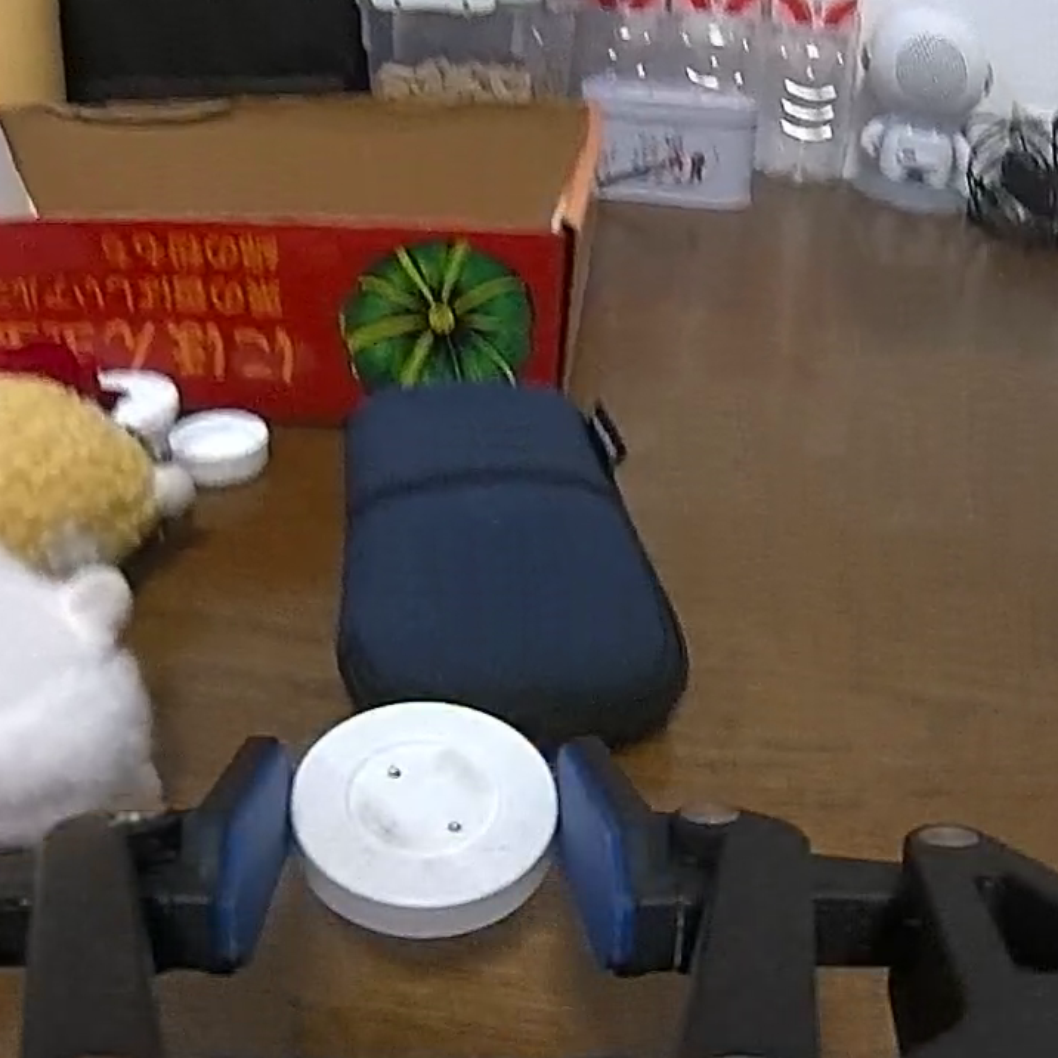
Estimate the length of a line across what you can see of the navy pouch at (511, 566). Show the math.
Actual size ≈ 7.2 cm
Opposite edges: (342, 558), (658, 573)
Size in pixels = √((658 - 342)² + (573 - 558)²) = 316 px
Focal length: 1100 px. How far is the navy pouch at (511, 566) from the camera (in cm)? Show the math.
Depth = focal length × actual size / size in pixels = 1100 × 7.2 / 316 = 25.1 cm
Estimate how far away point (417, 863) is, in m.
0.12
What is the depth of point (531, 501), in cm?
26.0
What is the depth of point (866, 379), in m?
0.40
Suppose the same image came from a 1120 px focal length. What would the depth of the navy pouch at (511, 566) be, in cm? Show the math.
Depth = focal length × actual size / size in pixels = 1120 × 7.2 / 316 = 25.5 cm
